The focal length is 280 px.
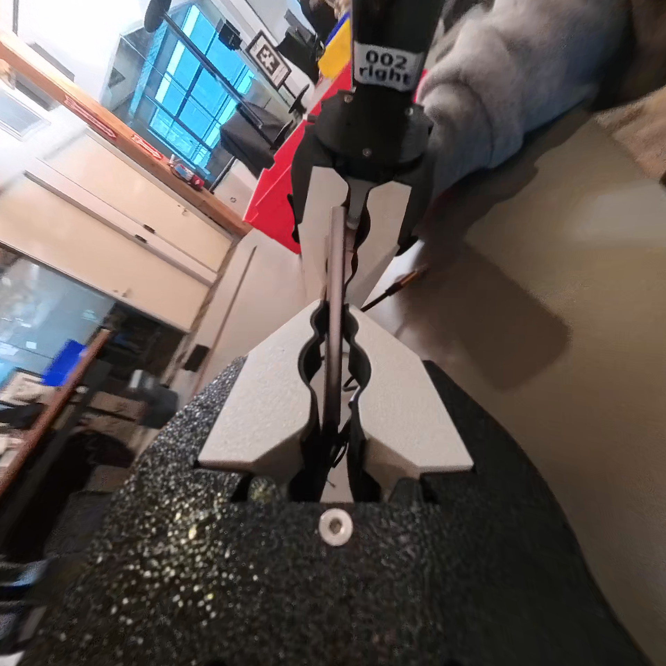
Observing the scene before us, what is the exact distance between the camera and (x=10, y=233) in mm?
3022

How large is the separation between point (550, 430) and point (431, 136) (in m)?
0.226

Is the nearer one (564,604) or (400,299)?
(564,604)

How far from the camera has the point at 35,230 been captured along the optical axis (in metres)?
3.191

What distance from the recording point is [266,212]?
414 mm

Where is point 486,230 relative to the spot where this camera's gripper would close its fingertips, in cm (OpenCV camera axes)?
(12.1, -6.5, 6.8)

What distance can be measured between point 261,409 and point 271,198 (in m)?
0.391

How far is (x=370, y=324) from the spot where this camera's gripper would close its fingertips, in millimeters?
43

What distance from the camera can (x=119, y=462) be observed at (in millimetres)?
1618

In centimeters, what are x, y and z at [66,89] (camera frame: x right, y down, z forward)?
(-249.0, -227.3, 260.6)

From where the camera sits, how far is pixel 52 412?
1.228 m

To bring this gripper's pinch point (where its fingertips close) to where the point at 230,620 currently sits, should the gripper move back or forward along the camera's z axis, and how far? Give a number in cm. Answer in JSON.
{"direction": "back", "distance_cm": 11.2}

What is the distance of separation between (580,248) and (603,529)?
14.5cm

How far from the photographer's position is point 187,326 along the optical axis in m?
4.114

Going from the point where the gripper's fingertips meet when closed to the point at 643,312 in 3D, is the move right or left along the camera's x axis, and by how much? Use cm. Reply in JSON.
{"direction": "right", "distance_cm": 14.6}

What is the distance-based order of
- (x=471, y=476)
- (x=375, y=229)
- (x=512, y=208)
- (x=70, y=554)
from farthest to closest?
(x=70, y=554), (x=512, y=208), (x=375, y=229), (x=471, y=476)

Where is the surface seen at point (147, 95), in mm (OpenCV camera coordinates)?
(-3002, -3843, 4516)

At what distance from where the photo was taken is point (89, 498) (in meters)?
0.367

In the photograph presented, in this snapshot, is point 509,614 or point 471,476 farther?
point 471,476

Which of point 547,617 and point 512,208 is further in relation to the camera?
point 512,208

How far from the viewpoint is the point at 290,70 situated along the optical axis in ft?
7.431

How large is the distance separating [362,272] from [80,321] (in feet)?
14.048

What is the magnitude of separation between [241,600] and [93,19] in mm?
5595

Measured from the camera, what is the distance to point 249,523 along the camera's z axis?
50 mm

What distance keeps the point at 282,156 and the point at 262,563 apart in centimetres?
63.3

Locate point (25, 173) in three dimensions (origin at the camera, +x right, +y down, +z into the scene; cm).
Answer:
(-360.0, -186.8, 326.8)

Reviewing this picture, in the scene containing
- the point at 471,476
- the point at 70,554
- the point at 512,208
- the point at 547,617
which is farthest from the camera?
the point at 70,554
